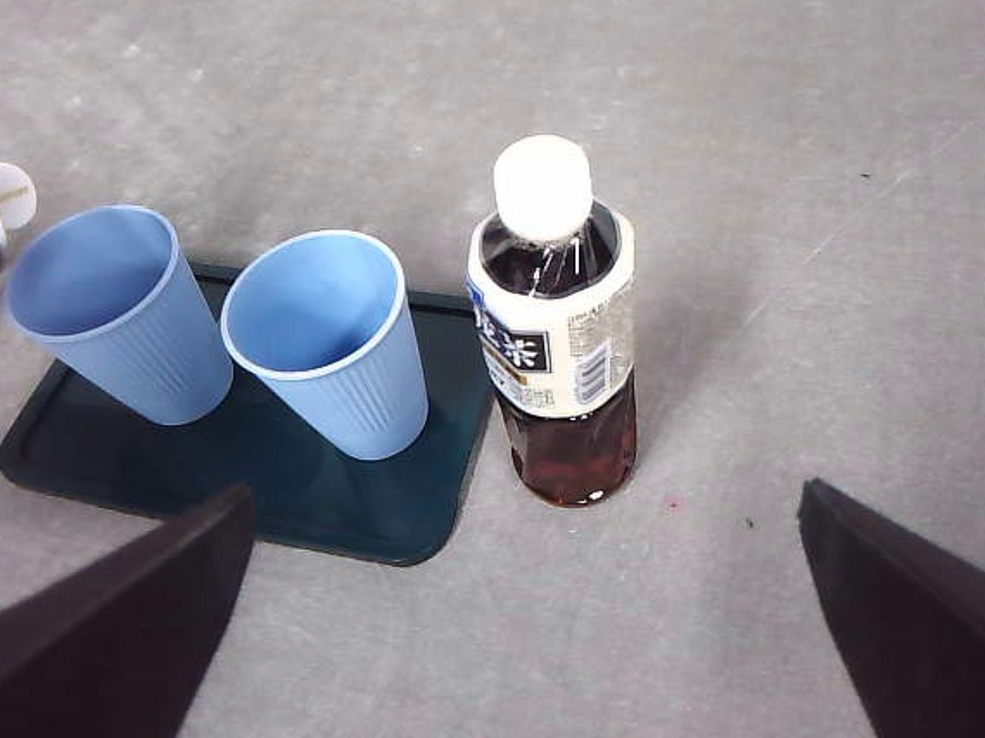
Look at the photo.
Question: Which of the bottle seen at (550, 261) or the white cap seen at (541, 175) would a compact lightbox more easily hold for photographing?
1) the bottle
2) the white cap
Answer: 2

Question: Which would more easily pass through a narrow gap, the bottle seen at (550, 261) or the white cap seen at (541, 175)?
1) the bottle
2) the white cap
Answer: 2

